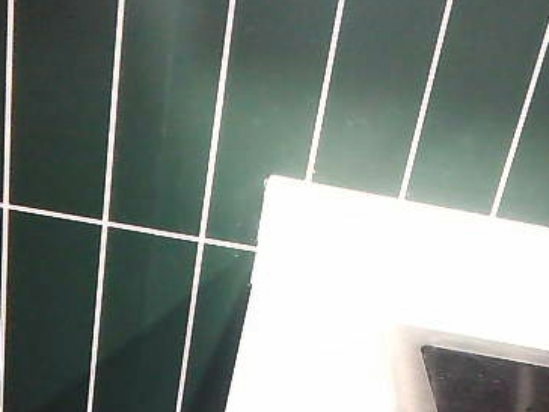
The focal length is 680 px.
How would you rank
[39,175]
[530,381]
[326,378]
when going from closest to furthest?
1. [326,378]
2. [530,381]
3. [39,175]

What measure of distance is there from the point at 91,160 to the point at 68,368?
19.0 cm

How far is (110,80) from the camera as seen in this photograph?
20.76 inches

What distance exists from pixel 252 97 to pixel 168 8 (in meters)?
0.08

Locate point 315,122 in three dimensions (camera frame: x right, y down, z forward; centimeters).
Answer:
(3.2, -6.3, 52.8)

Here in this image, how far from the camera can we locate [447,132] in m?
0.53

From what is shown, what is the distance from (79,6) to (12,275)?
0.22 m

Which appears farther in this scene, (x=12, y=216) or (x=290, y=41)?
(x=12, y=216)

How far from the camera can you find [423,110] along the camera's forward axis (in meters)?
0.52

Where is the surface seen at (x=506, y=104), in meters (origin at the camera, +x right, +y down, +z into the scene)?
(0.176, -0.077, 0.516)

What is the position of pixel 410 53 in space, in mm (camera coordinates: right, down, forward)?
(101, -112, 508)

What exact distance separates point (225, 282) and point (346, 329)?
163 mm

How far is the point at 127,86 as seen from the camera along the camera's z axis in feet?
1.73

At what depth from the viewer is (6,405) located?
62.1 cm

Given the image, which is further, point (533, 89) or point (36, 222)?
point (36, 222)

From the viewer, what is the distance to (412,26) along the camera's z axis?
1.647 feet

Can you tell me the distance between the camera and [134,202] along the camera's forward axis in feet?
1.82

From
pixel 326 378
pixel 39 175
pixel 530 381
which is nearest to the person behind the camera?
pixel 326 378

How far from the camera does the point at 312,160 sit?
21.16 inches

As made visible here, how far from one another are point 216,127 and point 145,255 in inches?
4.83

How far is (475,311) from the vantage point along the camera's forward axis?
0.49 m

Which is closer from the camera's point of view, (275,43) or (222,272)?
(275,43)

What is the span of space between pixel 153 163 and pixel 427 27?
230 millimetres
